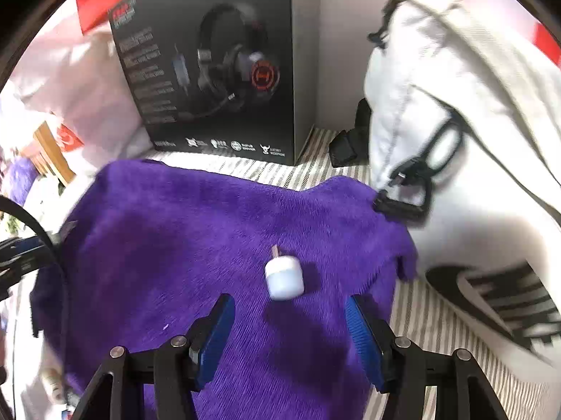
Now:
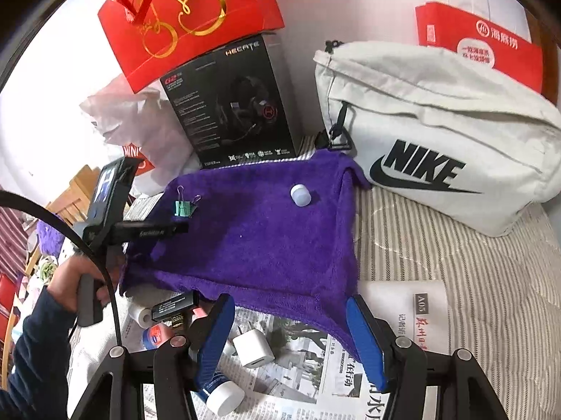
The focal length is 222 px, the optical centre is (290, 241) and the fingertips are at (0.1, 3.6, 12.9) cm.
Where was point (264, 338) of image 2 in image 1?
out of view
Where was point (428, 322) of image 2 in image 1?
out of view
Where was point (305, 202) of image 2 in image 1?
[290, 293]
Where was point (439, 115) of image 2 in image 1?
out of view
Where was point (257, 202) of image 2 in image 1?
[204, 255]
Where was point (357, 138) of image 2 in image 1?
[445, 206]
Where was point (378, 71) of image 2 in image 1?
[535, 89]
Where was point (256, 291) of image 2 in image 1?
out of view
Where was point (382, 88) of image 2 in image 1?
[533, 128]
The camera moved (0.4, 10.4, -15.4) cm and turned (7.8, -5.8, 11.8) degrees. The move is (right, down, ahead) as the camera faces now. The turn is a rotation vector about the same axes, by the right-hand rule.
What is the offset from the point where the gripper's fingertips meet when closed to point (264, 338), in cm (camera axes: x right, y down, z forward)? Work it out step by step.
Match in image 1: out of view, so can't triangulate
Estimated depth ≈ 18.9 cm
Right of the camera ≈ -2.4 cm
Down from the camera ≈ 9.0 cm
Offset = (right, down, depth) - fingertips = (-2.4, 9.0, 18.9) - (0.1, 3.6, 12.9) = (-2.5, 5.4, 6.0) cm
Between the fingers? no
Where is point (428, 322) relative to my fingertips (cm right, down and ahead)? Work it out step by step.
Match in image 1: out of view, so can't triangulate
Estimated depth ≈ 16.2 cm
Right of the camera ≈ 12.4 cm
Down from the camera ≈ 7.4 cm
Offset = (right, down, depth) - fingertips = (12.4, 7.4, 16.2) - (0.1, 3.6, 12.9) = (12.3, 3.8, 3.3) cm
Between the fingers? no
